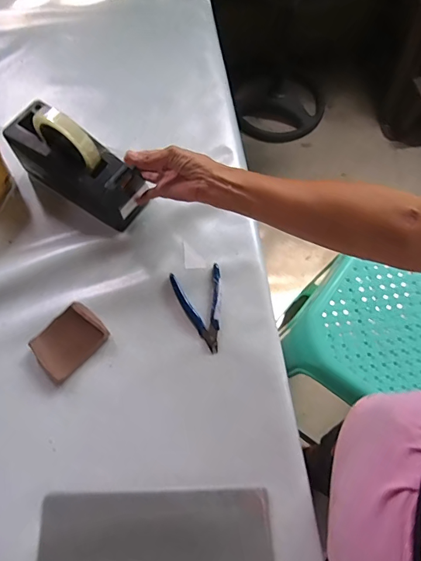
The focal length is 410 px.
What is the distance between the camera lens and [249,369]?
21.04 inches

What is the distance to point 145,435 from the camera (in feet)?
1.67

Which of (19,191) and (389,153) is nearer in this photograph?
(19,191)

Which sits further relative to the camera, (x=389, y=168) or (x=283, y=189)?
(x=389, y=168)

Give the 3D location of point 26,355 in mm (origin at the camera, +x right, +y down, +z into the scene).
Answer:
(-245, 99, 539)

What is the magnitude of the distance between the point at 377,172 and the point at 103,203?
1.48m

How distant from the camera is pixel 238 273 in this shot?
0.58m

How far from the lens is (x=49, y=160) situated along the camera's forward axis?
56.4cm

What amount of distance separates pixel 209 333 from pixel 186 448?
0.14 m

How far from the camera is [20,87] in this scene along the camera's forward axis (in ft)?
2.39

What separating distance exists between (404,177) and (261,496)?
1622 millimetres

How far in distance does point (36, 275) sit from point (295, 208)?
37.1cm

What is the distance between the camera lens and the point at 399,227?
1.205ft

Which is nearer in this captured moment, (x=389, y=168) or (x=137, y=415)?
(x=137, y=415)

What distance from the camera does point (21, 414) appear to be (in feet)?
1.68

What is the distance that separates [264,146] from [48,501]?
1.57m

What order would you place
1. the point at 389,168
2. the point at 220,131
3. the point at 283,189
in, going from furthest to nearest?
the point at 389,168
the point at 220,131
the point at 283,189

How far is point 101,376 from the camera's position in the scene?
0.53 m

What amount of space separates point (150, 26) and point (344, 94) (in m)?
1.34

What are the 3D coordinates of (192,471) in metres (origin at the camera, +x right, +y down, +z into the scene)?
(-0.022, 0.225, 0.494)

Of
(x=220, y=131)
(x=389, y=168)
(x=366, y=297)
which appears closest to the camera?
(x=220, y=131)

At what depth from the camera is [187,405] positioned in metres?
0.52

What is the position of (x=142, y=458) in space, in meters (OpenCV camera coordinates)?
(-0.083, 0.214, 0.501)
